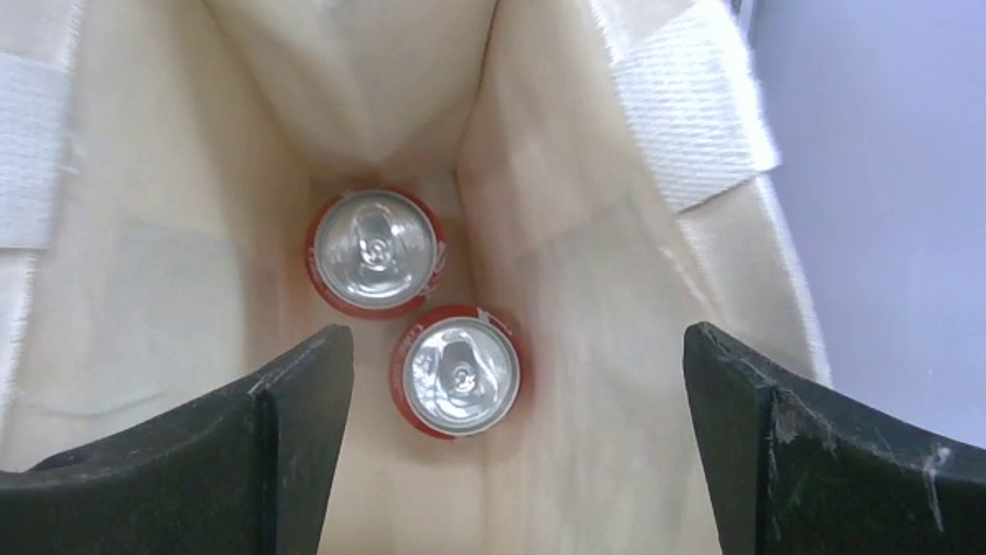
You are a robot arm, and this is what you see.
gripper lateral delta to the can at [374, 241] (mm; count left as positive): +67
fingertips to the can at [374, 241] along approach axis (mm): 115
